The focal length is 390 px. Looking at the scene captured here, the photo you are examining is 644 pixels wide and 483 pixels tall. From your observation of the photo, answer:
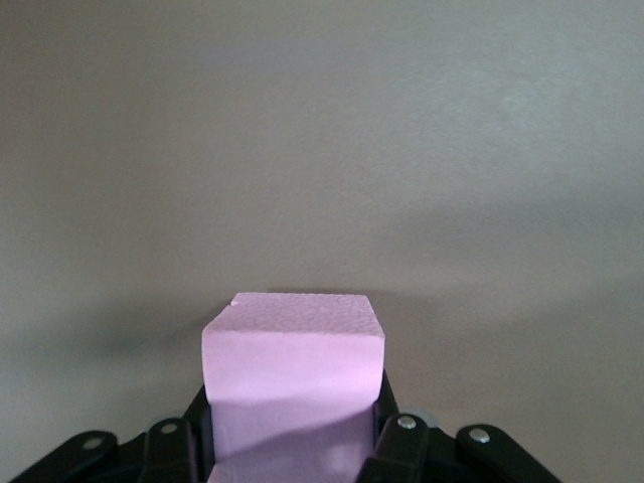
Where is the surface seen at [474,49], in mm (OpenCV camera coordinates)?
(74, -96, 192)

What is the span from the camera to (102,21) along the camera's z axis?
0.19 metres

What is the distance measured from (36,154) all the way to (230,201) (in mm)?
103

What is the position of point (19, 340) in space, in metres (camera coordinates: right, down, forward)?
(-0.162, 0.052, 0.205)

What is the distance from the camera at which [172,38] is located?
194 millimetres

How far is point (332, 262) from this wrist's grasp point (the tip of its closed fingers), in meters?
0.06

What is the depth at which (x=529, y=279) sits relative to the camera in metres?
0.20

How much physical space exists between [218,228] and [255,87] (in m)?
0.07

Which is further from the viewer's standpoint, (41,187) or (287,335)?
(41,187)

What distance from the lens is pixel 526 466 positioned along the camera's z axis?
0.09 m

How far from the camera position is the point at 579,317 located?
199mm

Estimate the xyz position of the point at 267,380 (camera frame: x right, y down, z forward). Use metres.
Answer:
(-0.018, 0.043, 0.121)

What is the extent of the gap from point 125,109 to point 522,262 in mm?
217

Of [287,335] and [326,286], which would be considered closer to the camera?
[287,335]

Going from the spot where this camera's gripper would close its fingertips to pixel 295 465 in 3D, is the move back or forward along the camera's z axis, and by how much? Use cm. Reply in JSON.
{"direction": "back", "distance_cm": 4.0}

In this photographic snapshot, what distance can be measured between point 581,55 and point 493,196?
8.1 centimetres

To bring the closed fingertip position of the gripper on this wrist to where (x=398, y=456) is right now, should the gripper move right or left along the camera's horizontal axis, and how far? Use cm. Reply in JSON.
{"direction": "right", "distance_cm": 2.9}

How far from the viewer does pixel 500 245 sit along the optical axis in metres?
0.20

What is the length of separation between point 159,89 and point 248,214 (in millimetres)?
78

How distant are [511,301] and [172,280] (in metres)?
0.17

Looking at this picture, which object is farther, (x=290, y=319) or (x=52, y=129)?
(x=52, y=129)

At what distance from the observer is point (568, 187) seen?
195mm

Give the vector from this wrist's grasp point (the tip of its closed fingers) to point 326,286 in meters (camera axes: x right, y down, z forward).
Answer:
(0.012, -0.038, 0.037)

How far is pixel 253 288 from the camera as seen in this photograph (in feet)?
0.66

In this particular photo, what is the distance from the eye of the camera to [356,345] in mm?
120
